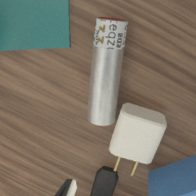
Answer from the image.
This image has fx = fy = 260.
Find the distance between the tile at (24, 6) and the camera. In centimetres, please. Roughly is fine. Roughly 16 cm.
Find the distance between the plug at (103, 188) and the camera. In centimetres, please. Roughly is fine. Roughly 20 cm.
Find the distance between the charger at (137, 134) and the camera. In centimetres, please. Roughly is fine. Roughly 16 cm.
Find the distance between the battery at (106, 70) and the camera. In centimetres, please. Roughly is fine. Roughly 15 cm.
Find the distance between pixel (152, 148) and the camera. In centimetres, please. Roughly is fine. Roughly 16 cm.
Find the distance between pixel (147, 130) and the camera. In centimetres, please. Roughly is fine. Roughly 16 cm.
